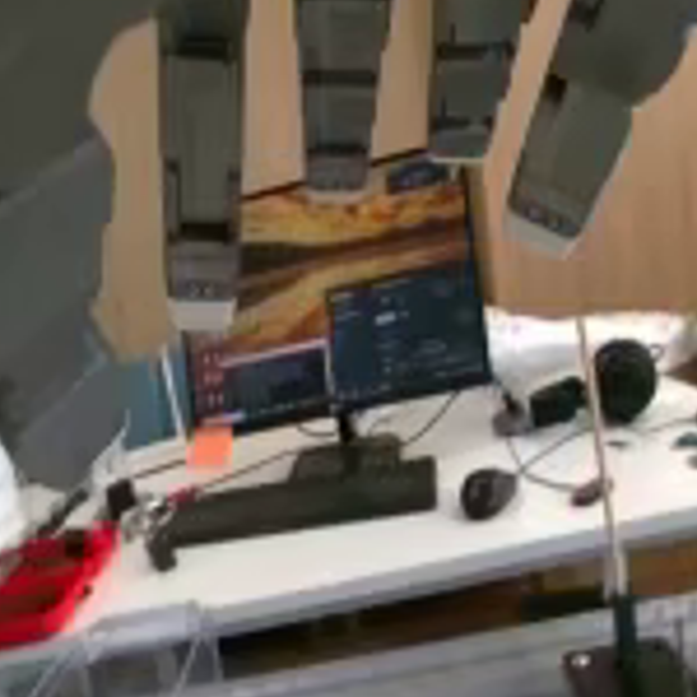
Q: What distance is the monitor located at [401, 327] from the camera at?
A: 111.2 cm.
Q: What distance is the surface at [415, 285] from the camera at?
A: 110.9 cm.
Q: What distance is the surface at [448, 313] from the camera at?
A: 110.1 cm.
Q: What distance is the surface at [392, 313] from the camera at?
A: 111.5 cm.
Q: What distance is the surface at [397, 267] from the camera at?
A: 111.4 cm.
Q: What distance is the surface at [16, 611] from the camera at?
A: 83.3 cm.
